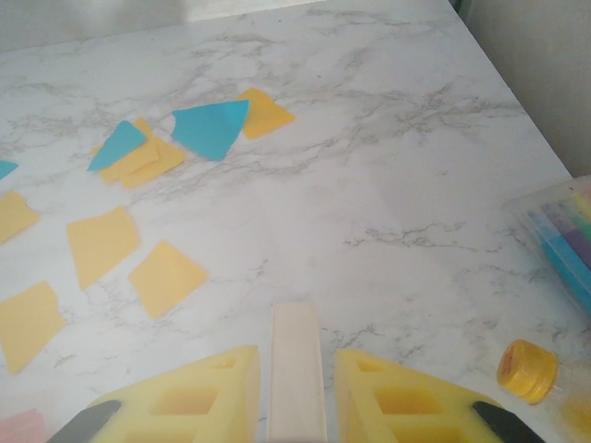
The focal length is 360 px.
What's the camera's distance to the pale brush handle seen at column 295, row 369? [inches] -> 3.6
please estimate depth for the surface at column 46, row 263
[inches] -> 11.6
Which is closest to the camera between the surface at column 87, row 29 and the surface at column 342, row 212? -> surface at column 342, row 212
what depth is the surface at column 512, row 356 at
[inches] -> 8.1
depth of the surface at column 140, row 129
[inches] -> 14.3
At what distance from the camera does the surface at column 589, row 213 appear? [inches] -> 10.4
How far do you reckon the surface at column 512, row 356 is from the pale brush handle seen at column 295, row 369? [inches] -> 6.8
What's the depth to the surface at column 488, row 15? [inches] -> 16.5
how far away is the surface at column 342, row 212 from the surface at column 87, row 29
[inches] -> 15.6
